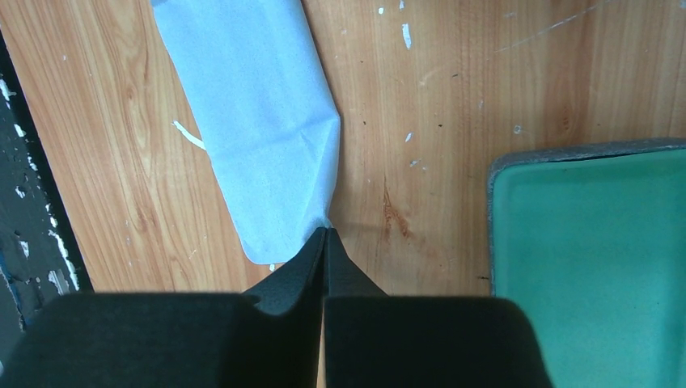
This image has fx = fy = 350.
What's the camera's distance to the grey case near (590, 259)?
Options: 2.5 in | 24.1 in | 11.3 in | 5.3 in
5.3 in

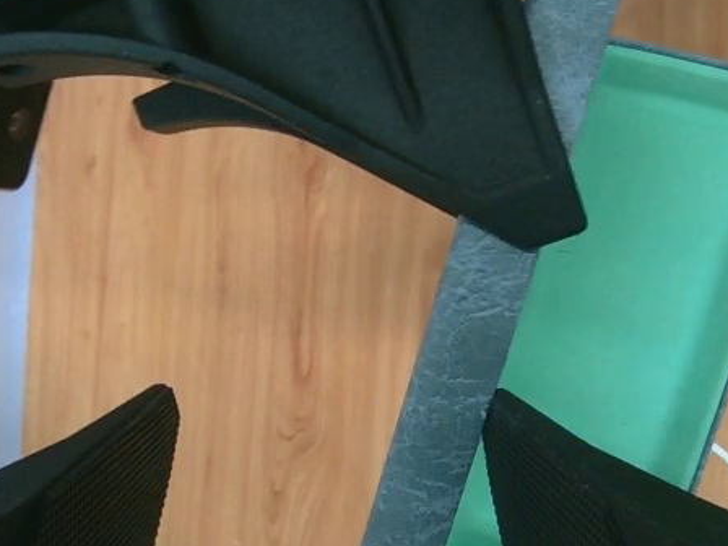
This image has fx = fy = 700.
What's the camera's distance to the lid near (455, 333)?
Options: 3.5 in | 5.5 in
5.5 in

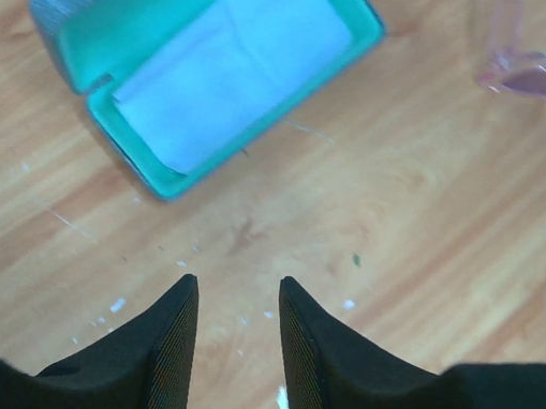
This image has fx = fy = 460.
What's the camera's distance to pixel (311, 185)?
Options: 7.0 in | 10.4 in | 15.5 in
10.4 in

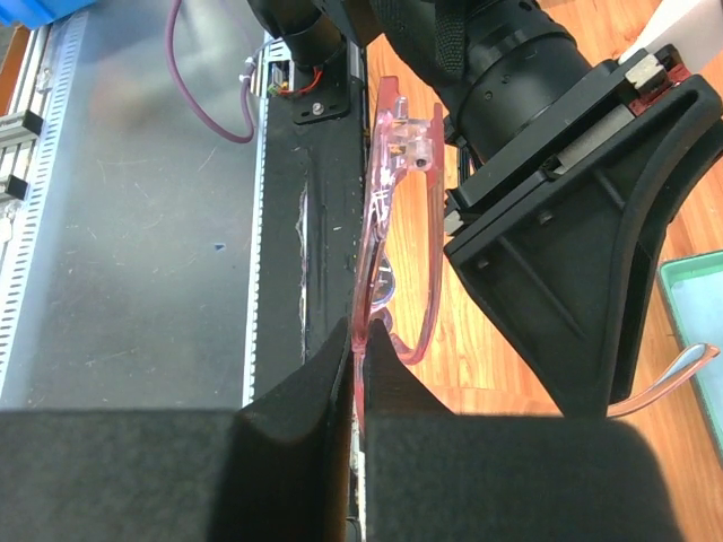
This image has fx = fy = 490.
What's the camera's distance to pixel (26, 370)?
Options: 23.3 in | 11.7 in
23.3 in

